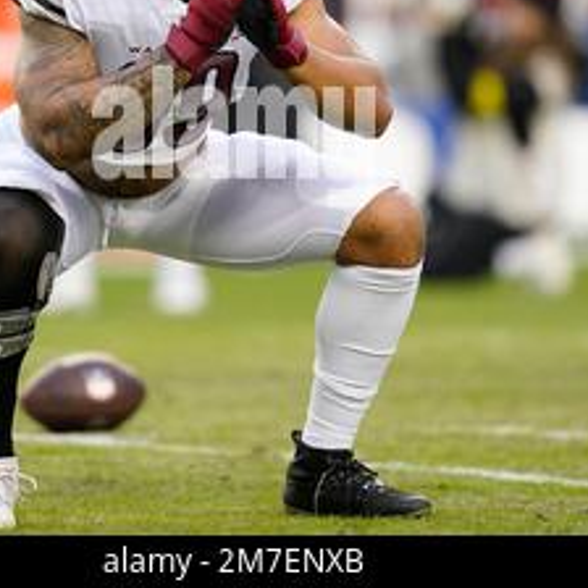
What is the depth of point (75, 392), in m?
7.961
